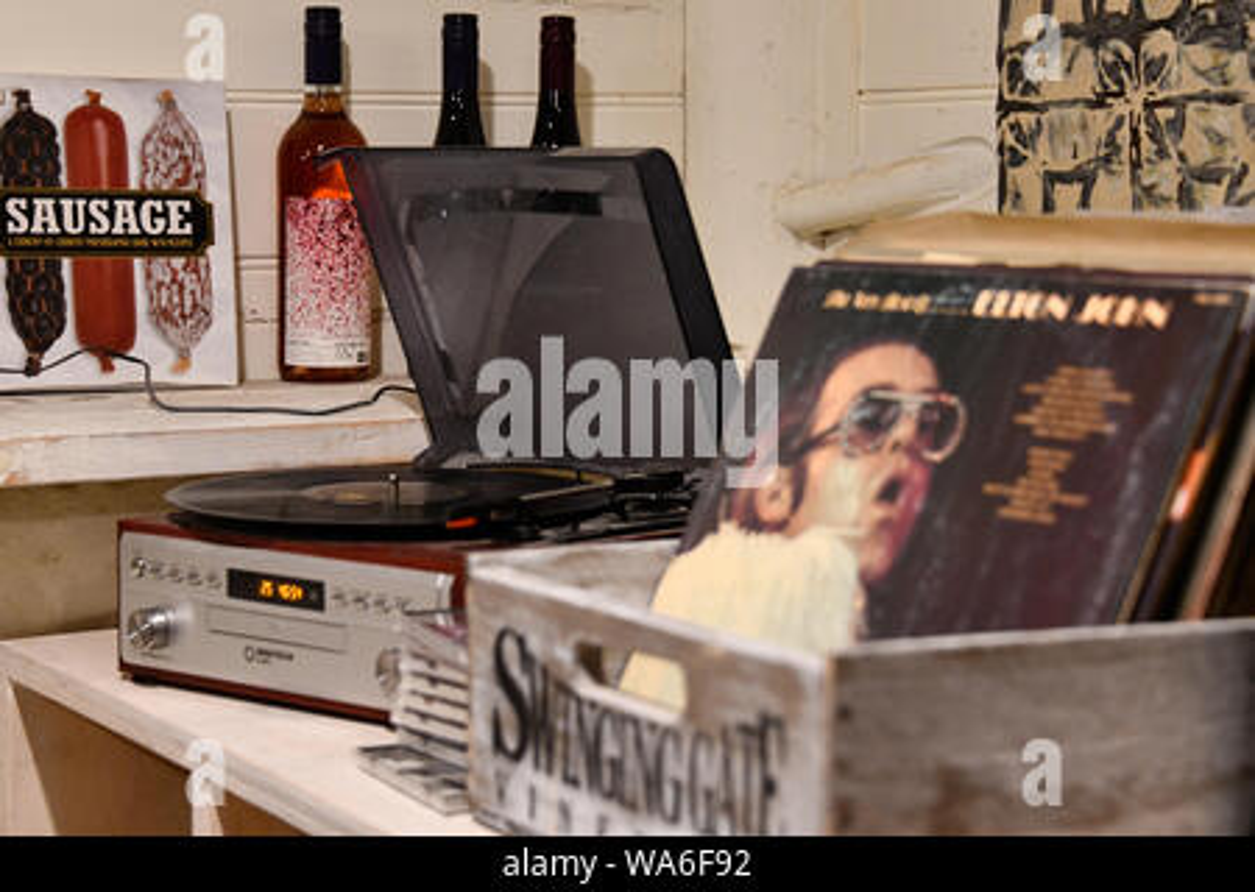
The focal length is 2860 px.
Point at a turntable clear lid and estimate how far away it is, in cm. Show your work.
Location: (539, 285)
Endpoints: (330, 157), (729, 394)
Size in the image = √((729 - 330)² + (394 - 157)²) = 464 px
Physical size ≈ 32.7 cm
Distance = focal length × physical size / size in the image = 2860 × 32.7 / 464 = 201.6 cm
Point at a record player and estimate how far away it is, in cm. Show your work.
Location: (453, 500)
Endpoints: (191, 684), (681, 188)
Size in the image = √((681 - 191)² + (684 - 188)²) = 697 px
Physical size ≈ 47.1 cm
Distance = focal length × physical size / size in the image = 2860 × 47.1 / 697 = 193.3 cm
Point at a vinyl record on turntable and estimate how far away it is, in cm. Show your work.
Location: (391, 500)
Endpoints: (168, 500), (609, 489)
Size in the image = √((609 - 168)² + (500 - 489)²) = 441 px
Physical size ≈ 29.4 cm
Distance = focal length × physical size / size in the image = 2860 × 29.4 / 441 = 190.7 cm
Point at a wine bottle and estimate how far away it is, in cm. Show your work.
Location: (556, 87)
Endpoints: (556, 146), (559, 18)
Size in the image = √((559 - 556)² + (146 - 18)²) = 128 px
Physical size ≈ 10.6 cm
Distance = focal length × physical size / size in the image = 2860 × 10.6 / 128 = 236.8 cm
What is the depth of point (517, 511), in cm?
185.7
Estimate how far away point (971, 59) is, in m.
2.24
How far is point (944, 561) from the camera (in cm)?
150.8
